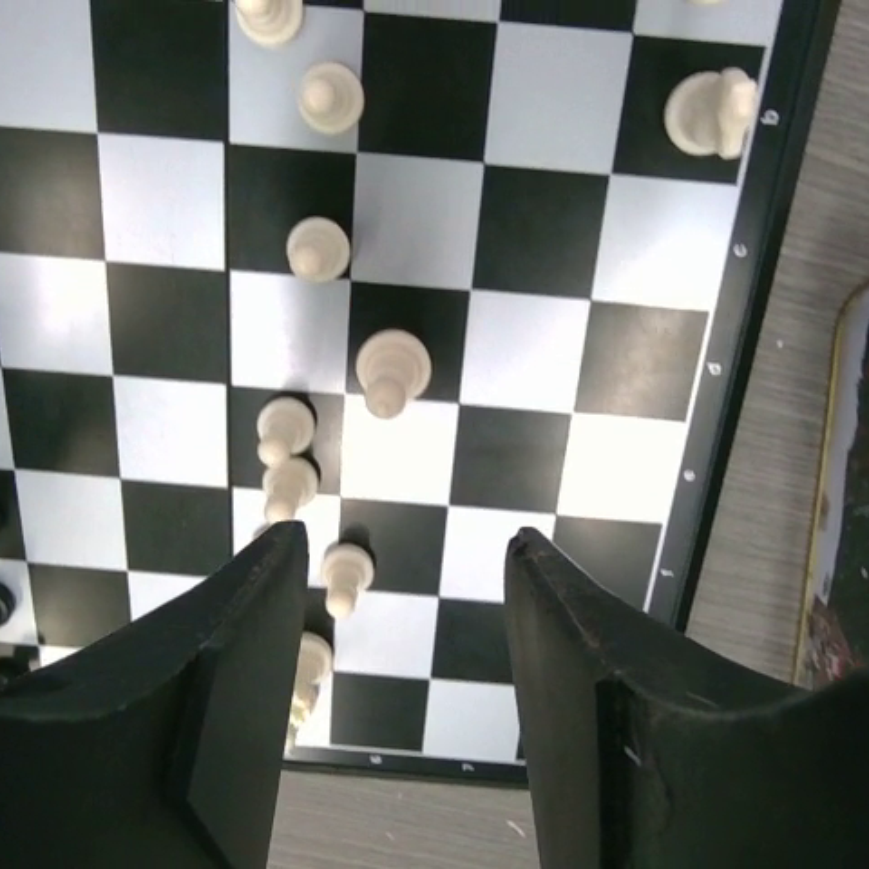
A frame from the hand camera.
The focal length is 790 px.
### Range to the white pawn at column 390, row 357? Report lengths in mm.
about 206 mm

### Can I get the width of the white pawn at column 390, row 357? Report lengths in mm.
about 20 mm

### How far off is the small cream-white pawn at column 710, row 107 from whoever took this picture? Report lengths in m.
about 0.170 m

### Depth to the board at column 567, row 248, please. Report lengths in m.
about 0.201 m

